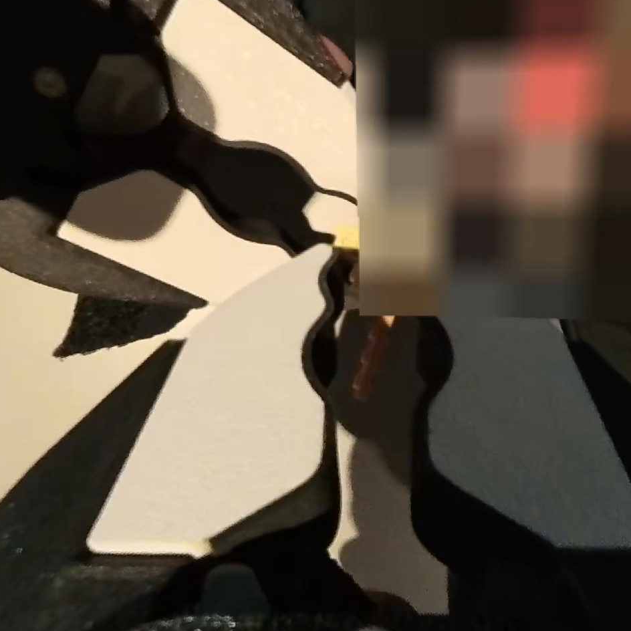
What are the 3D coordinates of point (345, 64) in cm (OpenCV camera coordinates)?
(1.0, -7.3, 15.4)

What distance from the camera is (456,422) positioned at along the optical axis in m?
0.077

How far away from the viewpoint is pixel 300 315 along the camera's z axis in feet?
0.333

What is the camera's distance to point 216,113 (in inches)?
5.12

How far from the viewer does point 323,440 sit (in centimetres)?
7.7

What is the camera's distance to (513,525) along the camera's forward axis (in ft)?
0.207

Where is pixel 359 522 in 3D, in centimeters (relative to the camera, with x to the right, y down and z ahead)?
(2.2, 8.8, 23.3)

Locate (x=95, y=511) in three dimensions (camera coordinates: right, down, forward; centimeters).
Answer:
(-2.6, 2.4, 7.1)

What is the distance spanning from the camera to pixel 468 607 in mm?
214

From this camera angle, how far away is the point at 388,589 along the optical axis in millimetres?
234

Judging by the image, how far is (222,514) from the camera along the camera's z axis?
2.71 inches

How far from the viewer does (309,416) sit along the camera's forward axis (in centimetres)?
8.1
